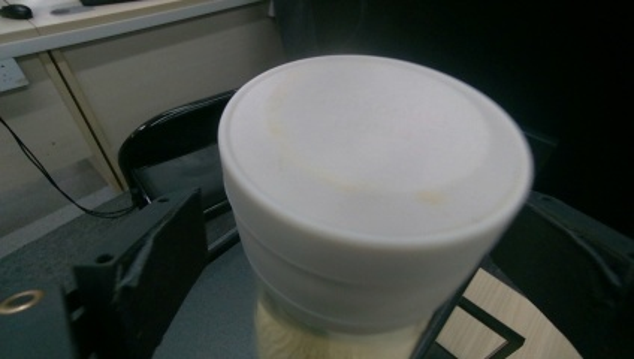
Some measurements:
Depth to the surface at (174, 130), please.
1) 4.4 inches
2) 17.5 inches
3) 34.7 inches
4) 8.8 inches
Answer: 3) 34.7 inches
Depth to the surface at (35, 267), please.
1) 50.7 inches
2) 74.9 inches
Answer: 1) 50.7 inches
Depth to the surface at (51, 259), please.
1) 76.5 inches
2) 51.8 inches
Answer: 2) 51.8 inches
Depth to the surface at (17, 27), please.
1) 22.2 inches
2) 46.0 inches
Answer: 2) 46.0 inches
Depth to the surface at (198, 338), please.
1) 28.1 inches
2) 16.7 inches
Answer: 2) 16.7 inches
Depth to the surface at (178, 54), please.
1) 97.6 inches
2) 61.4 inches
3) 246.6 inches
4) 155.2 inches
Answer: 2) 61.4 inches
